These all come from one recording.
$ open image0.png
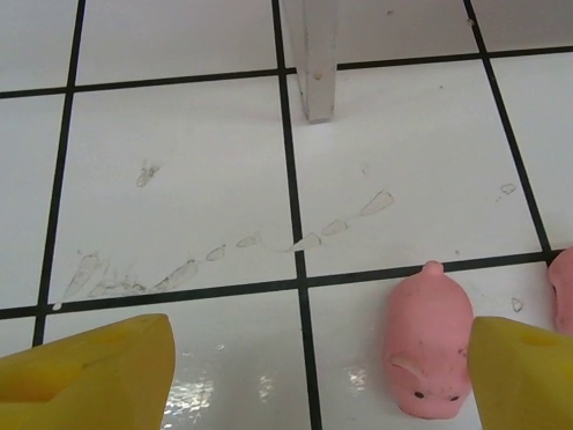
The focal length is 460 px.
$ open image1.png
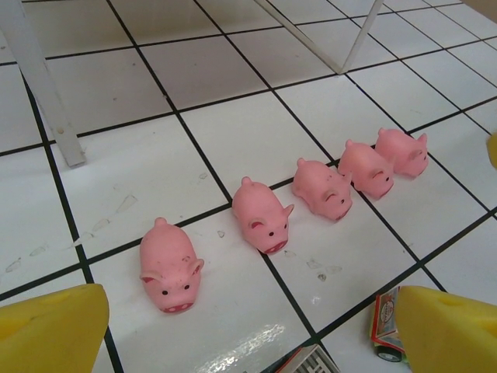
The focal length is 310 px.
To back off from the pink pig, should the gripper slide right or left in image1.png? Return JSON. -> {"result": "right"}
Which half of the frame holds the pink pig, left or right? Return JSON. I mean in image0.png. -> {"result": "right"}
